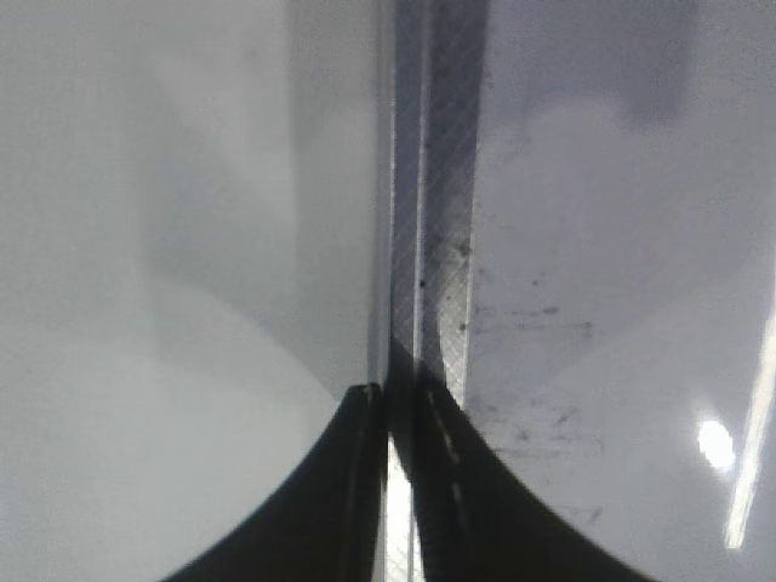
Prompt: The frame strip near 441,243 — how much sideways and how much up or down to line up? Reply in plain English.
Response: Shift it 0.8 cm to the right and 4.0 cm up.

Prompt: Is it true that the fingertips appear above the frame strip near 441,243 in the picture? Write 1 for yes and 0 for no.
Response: 0.

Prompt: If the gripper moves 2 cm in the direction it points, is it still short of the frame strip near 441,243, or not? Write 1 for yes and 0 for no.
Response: 0

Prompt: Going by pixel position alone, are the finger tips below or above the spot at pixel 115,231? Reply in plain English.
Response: The finger tips appear below the spot at pixel 115,231 in the shot.

